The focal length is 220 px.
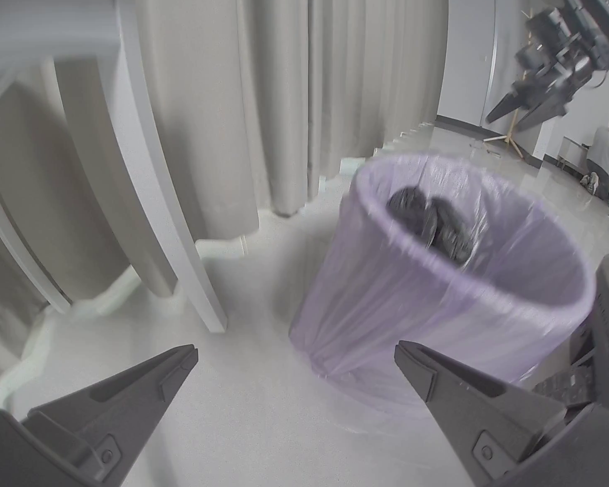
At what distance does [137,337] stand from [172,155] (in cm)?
31.9

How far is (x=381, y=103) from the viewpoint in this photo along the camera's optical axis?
805mm

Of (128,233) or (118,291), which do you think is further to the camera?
(118,291)

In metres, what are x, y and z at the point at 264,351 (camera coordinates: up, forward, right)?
(-0.158, 0.290, -0.056)

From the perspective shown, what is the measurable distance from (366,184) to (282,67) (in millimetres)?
322

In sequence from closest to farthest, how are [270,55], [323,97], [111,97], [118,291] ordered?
[111,97] → [270,55] → [118,291] → [323,97]

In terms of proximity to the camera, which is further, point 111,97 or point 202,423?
point 202,423

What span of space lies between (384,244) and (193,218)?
0.392 m

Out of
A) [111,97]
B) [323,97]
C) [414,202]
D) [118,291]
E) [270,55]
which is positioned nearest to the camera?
[111,97]

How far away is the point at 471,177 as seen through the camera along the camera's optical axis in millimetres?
216

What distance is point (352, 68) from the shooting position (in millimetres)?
602

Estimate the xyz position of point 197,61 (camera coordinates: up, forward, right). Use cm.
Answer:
(27.6, 23.8, -15.8)

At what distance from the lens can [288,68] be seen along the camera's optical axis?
0.321m

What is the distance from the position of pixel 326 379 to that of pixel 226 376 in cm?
13.8

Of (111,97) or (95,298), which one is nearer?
(111,97)

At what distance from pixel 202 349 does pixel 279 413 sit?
145 millimetres

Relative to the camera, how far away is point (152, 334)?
28.9 cm

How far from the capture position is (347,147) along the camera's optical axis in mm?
809

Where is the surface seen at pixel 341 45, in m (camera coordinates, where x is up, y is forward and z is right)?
(0.567, 0.479, 0.118)

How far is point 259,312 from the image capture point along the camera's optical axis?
1.117ft

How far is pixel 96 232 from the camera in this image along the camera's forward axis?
0.274 m

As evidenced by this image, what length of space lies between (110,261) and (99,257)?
0.082ft

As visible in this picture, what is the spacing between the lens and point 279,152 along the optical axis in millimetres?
425
